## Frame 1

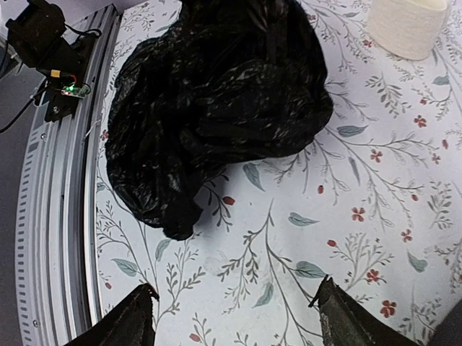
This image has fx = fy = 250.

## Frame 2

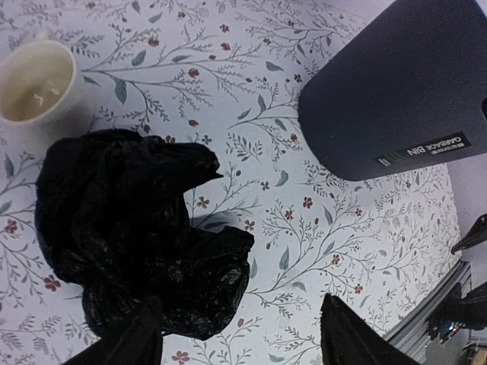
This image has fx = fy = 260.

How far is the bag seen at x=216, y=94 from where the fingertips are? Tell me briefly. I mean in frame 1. Roughly 118 millimetres.
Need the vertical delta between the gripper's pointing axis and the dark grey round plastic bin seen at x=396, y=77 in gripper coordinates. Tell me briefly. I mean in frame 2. Looks like 87 millimetres up.
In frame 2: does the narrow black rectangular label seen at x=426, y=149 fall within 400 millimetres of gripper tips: Yes
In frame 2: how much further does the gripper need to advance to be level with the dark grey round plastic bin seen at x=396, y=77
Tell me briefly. Roughly 169 millimetres ahead of the tips.
